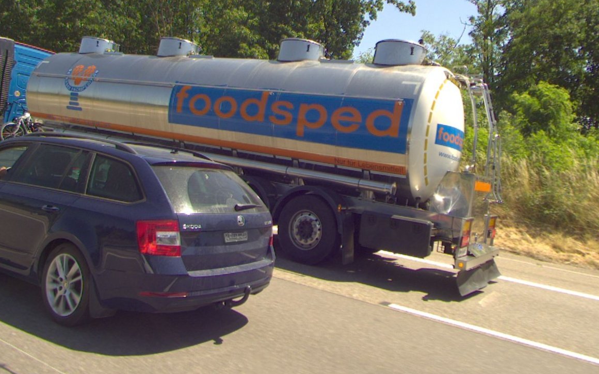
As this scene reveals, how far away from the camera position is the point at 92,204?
399 centimetres

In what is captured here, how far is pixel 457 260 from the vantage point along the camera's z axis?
6706mm

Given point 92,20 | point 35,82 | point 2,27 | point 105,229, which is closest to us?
point 105,229

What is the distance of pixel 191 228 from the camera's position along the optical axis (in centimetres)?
348

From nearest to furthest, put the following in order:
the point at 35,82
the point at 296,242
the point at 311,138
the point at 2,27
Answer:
the point at 296,242 → the point at 311,138 → the point at 35,82 → the point at 2,27

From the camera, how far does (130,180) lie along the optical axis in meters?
3.94

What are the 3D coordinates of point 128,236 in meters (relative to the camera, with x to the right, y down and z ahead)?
(-1.22, 0.34, 3.68)

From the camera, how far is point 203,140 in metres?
9.44

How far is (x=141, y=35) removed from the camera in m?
41.8

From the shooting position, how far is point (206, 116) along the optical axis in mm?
9226

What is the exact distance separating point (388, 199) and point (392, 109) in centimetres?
145

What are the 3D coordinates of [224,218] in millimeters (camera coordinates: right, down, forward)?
(-510, 203, 3475)

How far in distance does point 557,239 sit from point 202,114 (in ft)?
31.4

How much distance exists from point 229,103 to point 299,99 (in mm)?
1444

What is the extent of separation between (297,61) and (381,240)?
11.6ft

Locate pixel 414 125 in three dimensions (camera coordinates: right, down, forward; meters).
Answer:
(1.64, -0.84, 7.20)

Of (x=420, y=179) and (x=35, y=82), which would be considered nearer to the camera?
(x=420, y=179)

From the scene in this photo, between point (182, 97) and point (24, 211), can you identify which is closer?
point (24, 211)

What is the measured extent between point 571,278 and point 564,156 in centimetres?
618

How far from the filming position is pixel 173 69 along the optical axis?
33.1 ft

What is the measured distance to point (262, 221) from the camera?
129 inches

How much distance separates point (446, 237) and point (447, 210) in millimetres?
927

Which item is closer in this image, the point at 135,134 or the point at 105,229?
the point at 105,229
